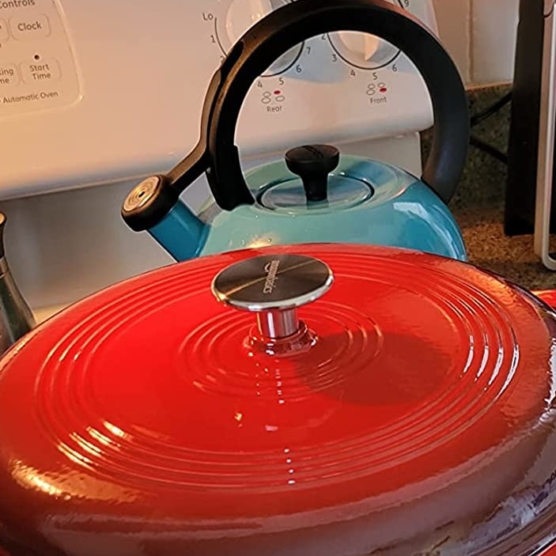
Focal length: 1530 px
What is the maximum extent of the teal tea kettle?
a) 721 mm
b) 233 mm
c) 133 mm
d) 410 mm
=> b
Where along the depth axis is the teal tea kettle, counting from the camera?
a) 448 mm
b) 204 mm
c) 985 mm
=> c
